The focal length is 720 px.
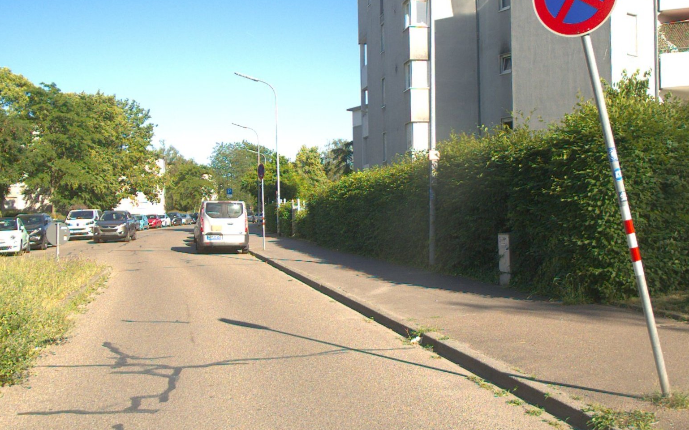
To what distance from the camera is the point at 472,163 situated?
14.6m

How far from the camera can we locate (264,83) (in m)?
41.0

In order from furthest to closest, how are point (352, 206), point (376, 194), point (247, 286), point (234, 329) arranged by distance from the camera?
point (352, 206)
point (376, 194)
point (247, 286)
point (234, 329)

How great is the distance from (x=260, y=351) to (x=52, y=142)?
65.0 metres

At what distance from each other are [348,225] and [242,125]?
140 feet

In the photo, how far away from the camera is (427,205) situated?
657 inches

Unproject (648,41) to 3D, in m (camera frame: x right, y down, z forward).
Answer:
(11.13, -6.07, 26.62)

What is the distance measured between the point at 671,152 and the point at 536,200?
2887 mm

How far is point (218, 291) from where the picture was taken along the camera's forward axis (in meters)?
14.1

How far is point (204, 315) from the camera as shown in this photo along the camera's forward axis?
10.8m

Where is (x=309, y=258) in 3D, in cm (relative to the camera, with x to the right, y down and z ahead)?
(-105, 124, 2173)

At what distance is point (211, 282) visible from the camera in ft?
52.6

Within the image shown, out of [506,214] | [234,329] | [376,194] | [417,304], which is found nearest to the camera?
[234,329]

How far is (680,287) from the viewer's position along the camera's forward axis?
10415mm

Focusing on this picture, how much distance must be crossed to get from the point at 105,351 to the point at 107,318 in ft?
8.38

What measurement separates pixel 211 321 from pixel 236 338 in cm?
163

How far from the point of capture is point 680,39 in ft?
87.5

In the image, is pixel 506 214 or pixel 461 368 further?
pixel 506 214

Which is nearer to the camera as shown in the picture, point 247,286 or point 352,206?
point 247,286

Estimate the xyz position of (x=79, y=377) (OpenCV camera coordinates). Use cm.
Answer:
(-248, 146, 676)

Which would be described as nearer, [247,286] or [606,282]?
[606,282]

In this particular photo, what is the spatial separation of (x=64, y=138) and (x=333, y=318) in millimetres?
59443

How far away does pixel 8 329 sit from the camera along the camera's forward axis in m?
6.51
